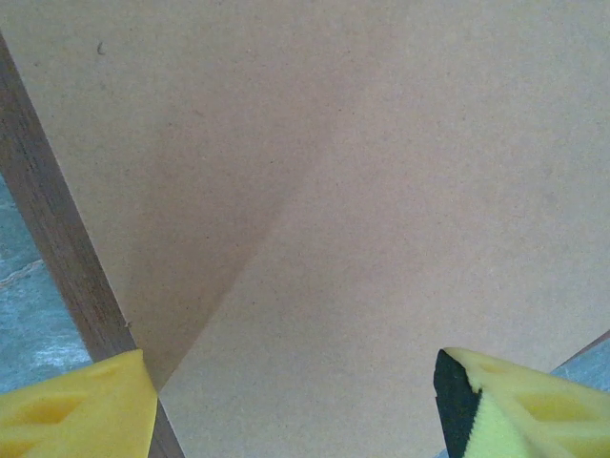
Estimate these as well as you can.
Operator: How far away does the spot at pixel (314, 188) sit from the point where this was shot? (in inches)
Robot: 4.9 in
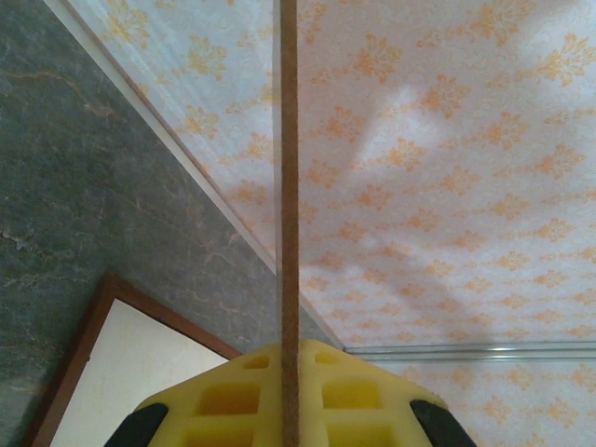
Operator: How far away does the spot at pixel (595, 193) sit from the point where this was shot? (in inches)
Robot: 19.8 in
